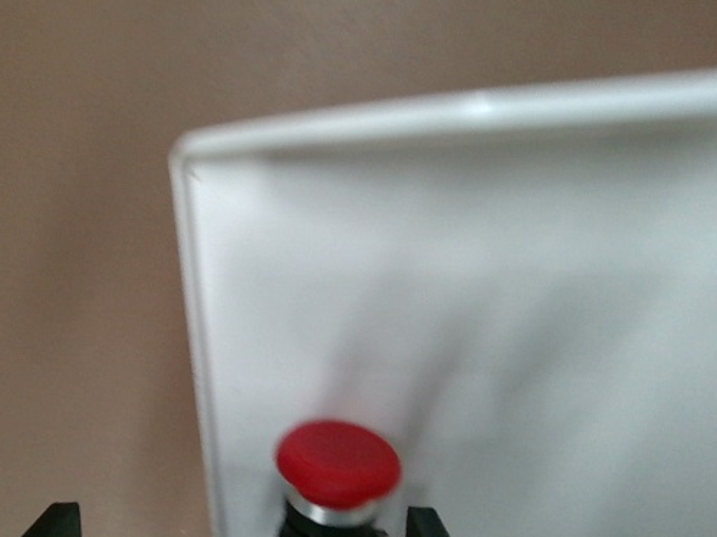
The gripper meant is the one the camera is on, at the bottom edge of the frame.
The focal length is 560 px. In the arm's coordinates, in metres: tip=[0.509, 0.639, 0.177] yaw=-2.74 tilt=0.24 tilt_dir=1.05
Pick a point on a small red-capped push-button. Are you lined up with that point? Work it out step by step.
Small red-capped push-button: at (335, 507)
Where the gripper would land: (274, 456)
Error right in the picture ≈ 0.024 m
Error up in the picture ≈ -0.003 m
Picture right, in the arm's axes = (cos(yaw), sin(yaw)) = (cos(-2.74), sin(-2.74)) = (-0.920, -0.391)
Picture up, in the arm's axes = (-sin(yaw), cos(yaw)) = (0.391, -0.920)
Move = error right * picture right + error up * picture up = 0.024 * (-0.920, -0.391) + (-0.003) * (0.391, -0.920) = (-0.023, -0.007) m
Goal = tip + move = (0.509, 0.639) + (-0.023, -0.007) = (0.486, 0.632) m
Distance to move = sqrt((-0.023)^2 + (-0.007)^2) = 0.024 m
Lined up (within 0.02 m)? 0.024 >= 0.02, so no
